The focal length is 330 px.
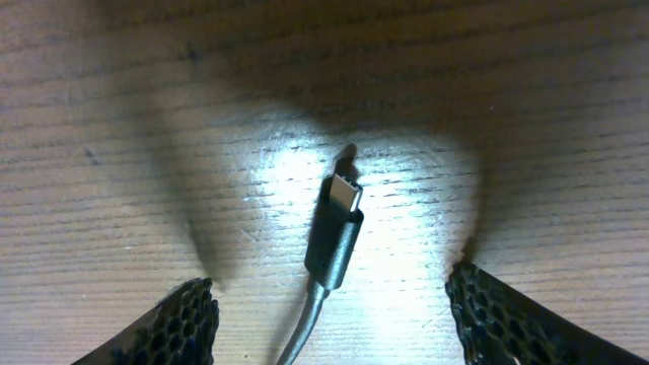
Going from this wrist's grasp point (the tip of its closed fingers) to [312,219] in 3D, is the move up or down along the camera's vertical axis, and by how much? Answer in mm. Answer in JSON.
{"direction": "up", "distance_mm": 25}

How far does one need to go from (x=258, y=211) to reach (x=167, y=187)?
0.075 feet

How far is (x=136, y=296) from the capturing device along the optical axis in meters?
0.11

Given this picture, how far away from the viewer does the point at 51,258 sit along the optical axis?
10.0 centimetres

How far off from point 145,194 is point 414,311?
0.287ft

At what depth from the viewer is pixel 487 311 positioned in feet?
0.24

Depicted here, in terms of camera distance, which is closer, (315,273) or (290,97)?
(290,97)

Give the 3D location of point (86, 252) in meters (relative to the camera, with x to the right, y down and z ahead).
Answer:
(-0.070, 0.022, 0.097)

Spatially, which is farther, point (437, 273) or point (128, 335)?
point (437, 273)

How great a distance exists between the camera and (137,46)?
0.06 metres

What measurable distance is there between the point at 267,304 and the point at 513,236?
0.08 m

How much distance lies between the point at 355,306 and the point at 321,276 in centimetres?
2.5

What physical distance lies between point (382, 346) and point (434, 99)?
0.10 metres

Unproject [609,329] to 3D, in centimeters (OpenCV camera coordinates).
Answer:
(9.4, 4.8, 10.7)

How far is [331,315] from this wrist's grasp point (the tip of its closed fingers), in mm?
19

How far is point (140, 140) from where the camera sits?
73 mm

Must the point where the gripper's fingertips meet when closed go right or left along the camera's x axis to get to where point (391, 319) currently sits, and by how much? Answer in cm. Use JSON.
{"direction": "right", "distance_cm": 2.4}

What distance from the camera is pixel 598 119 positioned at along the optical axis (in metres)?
0.07

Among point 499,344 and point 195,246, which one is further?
point 195,246

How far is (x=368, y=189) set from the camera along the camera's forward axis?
0.08m

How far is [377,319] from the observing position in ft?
0.36

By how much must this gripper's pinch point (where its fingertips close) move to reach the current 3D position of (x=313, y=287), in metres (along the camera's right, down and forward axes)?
(-0.002, -0.003, 0.004)

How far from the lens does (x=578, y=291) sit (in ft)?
0.32

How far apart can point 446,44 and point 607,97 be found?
3.4 centimetres

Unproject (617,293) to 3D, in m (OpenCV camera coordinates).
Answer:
(0.087, 0.033, 0.096)
